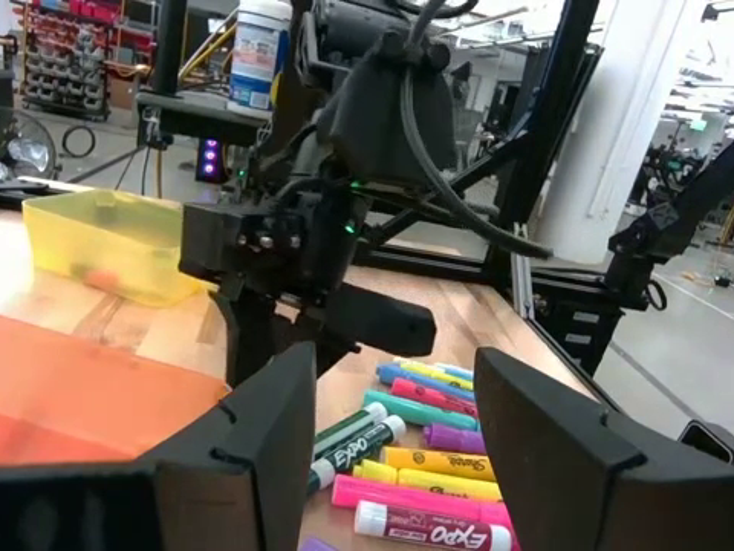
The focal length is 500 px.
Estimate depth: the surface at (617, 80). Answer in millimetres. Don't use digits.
Three thousand eight hundred forty-four millimetres.

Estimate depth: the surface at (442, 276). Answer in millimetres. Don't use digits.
Seven hundred seventy-three millimetres.

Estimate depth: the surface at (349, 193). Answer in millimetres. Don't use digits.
Two hundred ninety-four millimetres.

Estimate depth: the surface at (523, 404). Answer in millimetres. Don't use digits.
Eighty-two millimetres.

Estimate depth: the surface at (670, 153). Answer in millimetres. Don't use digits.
Four thousand seven hundred eighty-six millimetres.

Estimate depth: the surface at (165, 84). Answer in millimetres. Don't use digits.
Nine hundred ninety millimetres.

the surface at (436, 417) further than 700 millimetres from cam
No.

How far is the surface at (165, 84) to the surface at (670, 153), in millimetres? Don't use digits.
Five thousand ninety-nine millimetres.

